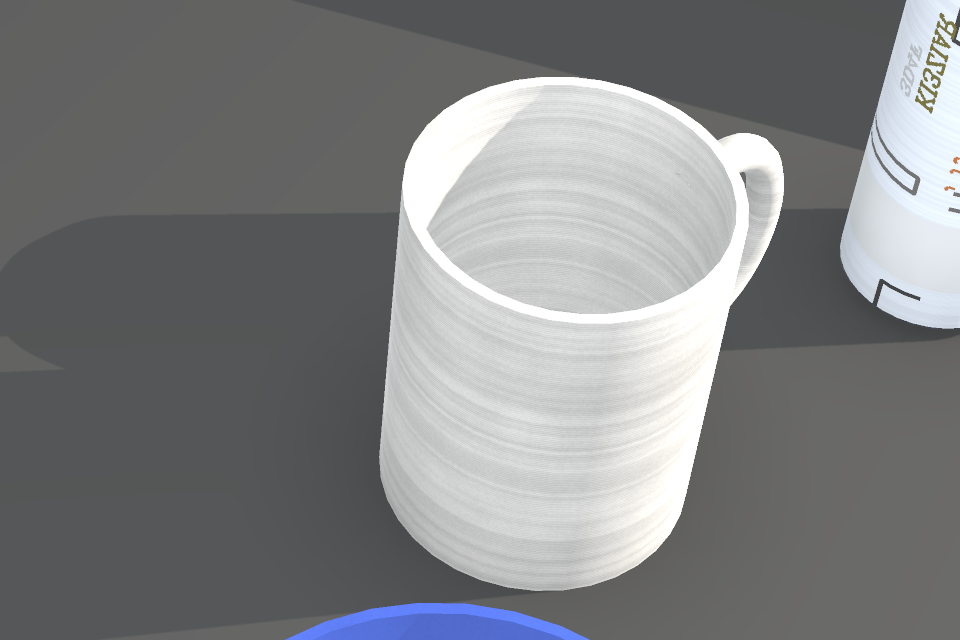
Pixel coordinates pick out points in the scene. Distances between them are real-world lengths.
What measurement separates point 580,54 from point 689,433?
19.5 cm

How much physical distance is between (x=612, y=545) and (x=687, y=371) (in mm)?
61

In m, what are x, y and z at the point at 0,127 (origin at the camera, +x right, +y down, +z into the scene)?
(-0.142, -0.057, 0.738)

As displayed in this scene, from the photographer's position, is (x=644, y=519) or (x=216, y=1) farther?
(x=216, y=1)

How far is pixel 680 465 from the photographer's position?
63.0cm

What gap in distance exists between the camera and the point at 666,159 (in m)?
0.624

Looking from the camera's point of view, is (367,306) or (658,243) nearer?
(658,243)

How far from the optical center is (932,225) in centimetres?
68.0

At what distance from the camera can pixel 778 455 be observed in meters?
0.677

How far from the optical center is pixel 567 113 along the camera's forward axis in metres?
0.625

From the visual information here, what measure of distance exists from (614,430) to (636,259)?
0.237 feet

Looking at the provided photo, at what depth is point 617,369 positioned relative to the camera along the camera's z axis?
1.897ft

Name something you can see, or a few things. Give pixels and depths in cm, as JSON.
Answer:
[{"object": "mug", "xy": [545, 395], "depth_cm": 58.4}]

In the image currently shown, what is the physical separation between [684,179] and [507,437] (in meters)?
0.081

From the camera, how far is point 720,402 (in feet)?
2.259

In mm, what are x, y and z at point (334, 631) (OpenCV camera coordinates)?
(-34, 72, 574)

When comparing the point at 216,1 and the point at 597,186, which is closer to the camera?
the point at 597,186

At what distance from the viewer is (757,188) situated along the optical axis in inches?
25.55
